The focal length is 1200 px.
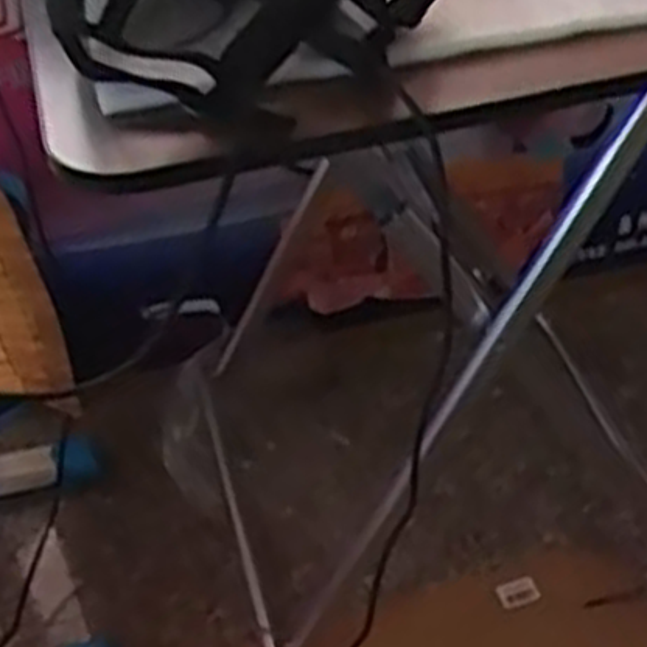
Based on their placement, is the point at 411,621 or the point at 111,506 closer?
the point at 411,621

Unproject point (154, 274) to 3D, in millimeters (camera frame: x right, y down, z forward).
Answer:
(-202, -58, 1463)

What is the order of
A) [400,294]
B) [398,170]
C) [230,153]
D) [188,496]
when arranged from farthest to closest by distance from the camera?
[400,294], [188,496], [398,170], [230,153]

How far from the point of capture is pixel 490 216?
1.477 metres

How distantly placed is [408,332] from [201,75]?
0.882m

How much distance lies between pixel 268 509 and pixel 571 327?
46.8 centimetres

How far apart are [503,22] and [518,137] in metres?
0.699

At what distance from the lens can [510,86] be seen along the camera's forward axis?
0.734m

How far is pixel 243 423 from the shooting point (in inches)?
60.79

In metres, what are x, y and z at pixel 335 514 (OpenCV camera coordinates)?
(0.013, 0.216, 1.352)

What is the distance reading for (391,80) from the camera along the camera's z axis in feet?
2.390

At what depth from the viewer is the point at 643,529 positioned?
1.310 meters

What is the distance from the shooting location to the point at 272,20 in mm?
694

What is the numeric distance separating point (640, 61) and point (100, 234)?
2.639ft

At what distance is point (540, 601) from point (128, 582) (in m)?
0.459

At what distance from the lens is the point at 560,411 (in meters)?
1.446

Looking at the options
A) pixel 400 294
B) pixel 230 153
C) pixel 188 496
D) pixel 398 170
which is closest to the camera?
pixel 230 153

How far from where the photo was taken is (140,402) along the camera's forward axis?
146.4 centimetres

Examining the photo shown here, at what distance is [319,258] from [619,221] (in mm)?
405

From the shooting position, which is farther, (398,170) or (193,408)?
(193,408)

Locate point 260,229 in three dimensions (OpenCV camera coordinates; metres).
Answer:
(-0.075, -0.111, 1.452)

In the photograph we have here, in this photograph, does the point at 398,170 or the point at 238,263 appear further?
the point at 238,263

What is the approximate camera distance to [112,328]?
4.861ft
